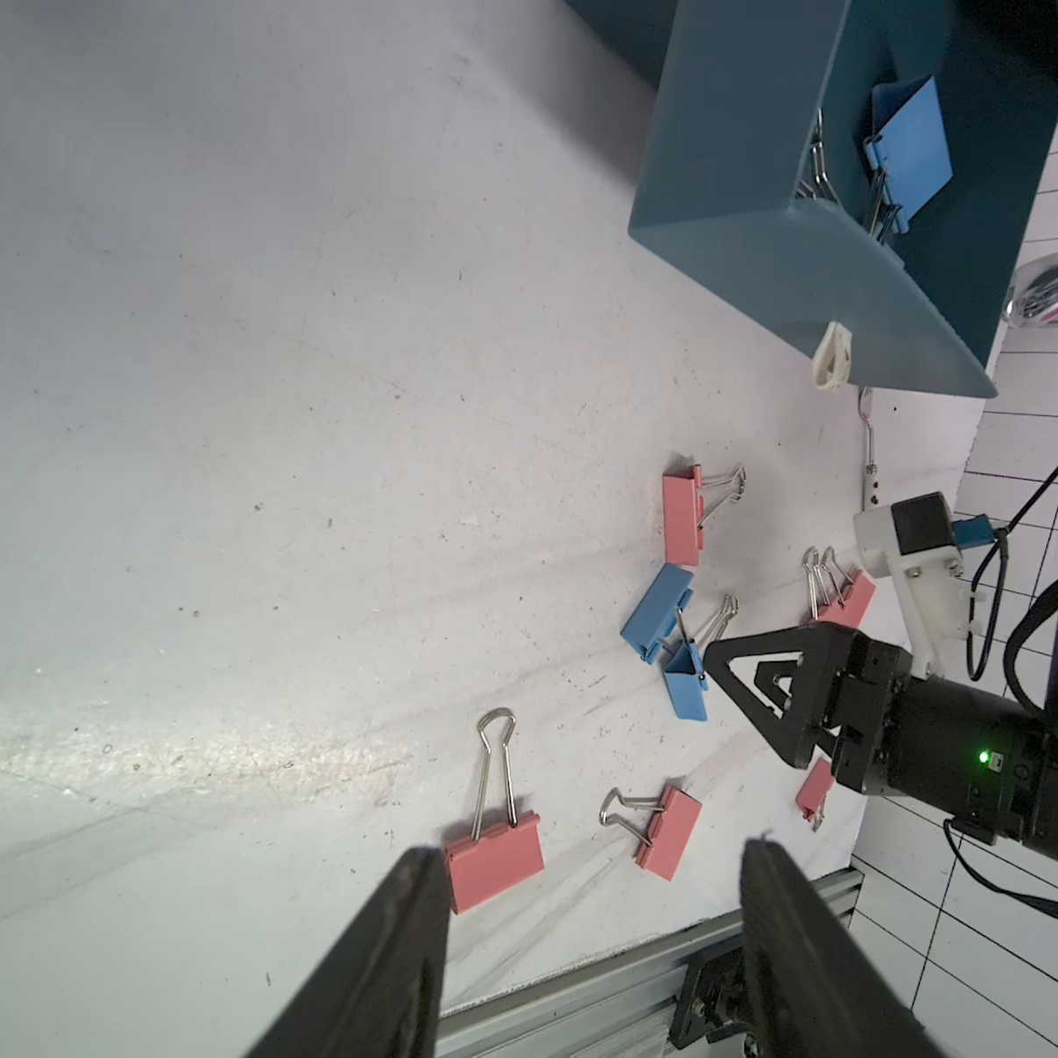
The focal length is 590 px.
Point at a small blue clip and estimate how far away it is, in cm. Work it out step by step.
Position in the image: (645, 629)
Opposite edges: (635, 650), (682, 568)
Apparent size = √((682 - 635)² + (650 - 568)²) = 95 px
Real size ≈ 5.3 cm
Distance = focal length · real size / apparent size = 590 · 5.3 / 95 = 32.9 cm
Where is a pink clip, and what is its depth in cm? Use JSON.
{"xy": [681, 490], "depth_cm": 33.6}
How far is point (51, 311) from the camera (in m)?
0.15
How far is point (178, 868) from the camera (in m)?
0.20
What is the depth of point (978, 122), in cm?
27.8
